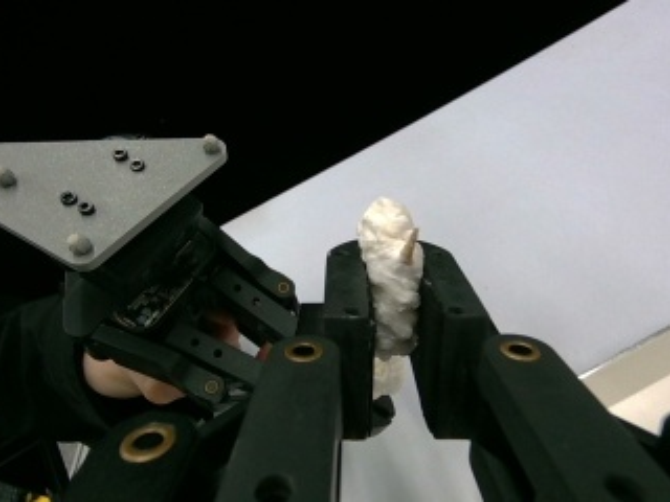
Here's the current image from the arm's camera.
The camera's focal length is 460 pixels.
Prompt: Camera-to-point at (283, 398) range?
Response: approx. 2.4 in

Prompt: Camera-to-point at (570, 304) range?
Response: approx. 8.8 in

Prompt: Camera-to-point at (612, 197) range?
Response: approx. 10.4 in

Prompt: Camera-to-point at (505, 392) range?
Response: approx. 2.5 in

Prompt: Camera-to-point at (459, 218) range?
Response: approx. 12.4 in

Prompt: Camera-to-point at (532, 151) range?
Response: approx. 13.1 in

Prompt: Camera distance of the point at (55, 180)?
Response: approx. 5.4 in

